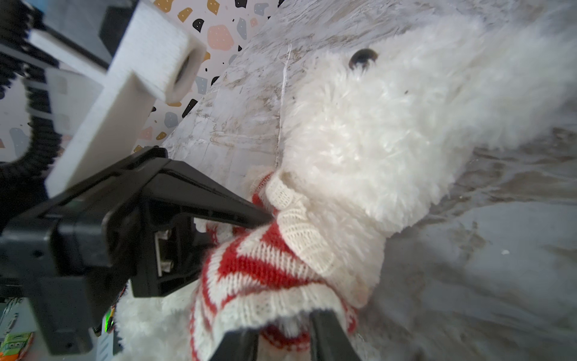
Suppose the image is rotated 180 degrees. Which of the teddy bear seen at column 391, row 110 or the dark eye seen at column 363, row 55 would end up nearer the bottom edge? -> the dark eye
Which side of the photo, bottom or top, should a crop start from so that the teddy bear seen at column 391, row 110 disappears before the dark eye seen at column 363, row 55? -> bottom
